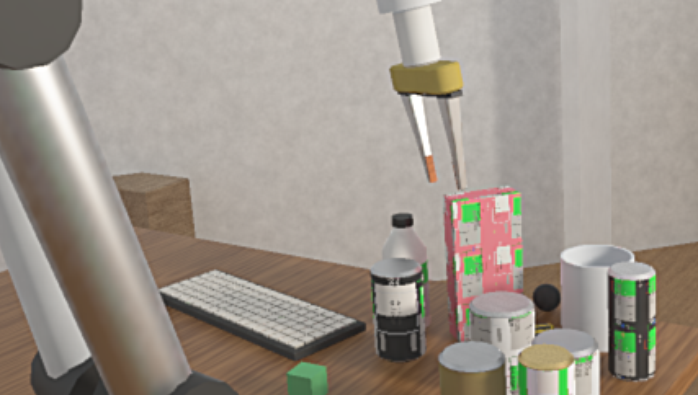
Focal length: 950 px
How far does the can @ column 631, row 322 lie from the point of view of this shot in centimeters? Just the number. 111.4
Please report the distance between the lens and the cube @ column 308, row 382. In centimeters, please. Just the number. 112.5
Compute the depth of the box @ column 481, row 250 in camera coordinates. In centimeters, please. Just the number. 124.9
